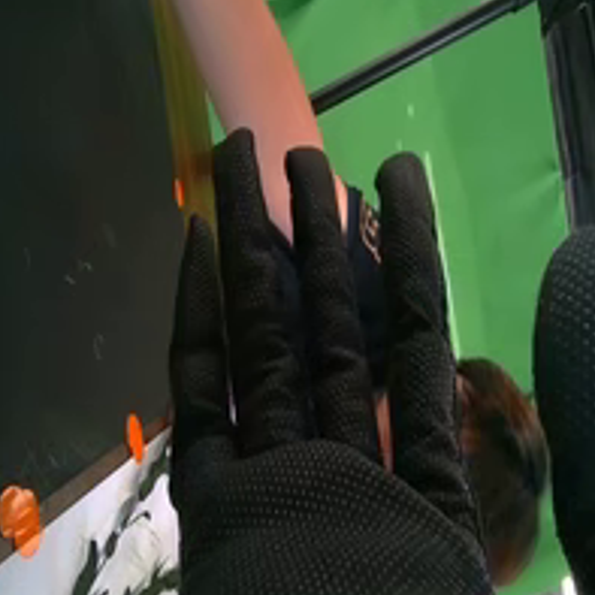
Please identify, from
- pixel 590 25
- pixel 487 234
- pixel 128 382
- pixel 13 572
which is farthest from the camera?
pixel 590 25

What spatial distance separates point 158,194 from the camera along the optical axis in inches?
12.81

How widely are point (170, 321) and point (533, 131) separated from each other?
4.939 ft

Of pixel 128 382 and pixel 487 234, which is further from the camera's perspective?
pixel 487 234

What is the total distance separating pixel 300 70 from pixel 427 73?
0.526 m

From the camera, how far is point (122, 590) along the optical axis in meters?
0.213

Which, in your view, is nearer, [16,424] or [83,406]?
[16,424]

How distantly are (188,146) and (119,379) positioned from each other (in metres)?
0.217

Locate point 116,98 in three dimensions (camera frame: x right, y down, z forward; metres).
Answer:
(-0.146, -0.091, 0.281)

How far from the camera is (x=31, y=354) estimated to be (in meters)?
0.179

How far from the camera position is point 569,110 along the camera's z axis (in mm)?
2483

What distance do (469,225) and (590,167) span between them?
6.154ft

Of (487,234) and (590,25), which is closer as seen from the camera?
(487,234)

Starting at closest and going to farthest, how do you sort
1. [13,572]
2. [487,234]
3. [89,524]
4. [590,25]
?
[13,572]
[89,524]
[487,234]
[590,25]

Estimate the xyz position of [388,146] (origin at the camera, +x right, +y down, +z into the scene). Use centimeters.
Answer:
(37.6, -35.2, 139.3)

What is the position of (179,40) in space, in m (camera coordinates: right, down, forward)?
(-0.148, -0.182, 0.434)

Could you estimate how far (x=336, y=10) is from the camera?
133.5cm

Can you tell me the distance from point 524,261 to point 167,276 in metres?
1.412

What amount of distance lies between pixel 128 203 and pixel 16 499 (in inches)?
5.82

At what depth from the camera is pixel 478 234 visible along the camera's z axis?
1333 mm

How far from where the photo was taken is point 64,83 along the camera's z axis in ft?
0.748

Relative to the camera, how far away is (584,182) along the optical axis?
245.4cm

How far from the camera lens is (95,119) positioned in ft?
0.829
